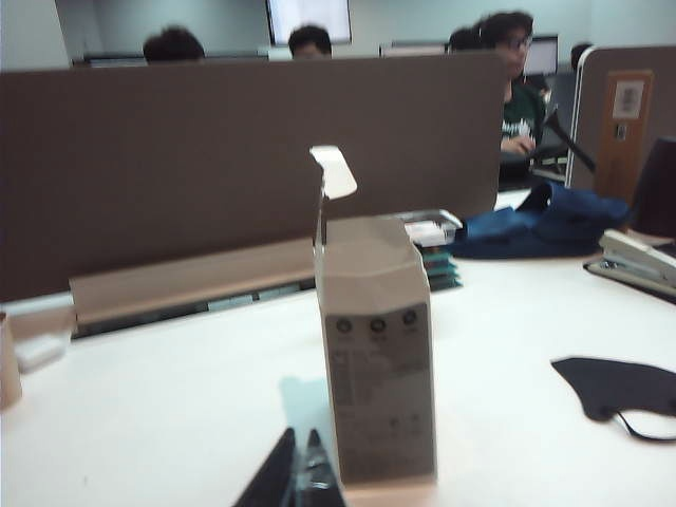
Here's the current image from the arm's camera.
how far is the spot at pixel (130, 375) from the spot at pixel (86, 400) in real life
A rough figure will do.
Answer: 5 centimeters
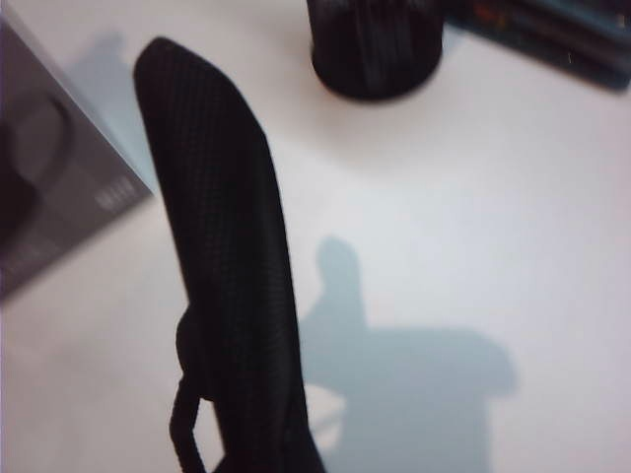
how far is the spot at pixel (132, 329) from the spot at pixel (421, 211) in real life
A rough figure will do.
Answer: 16 centimeters
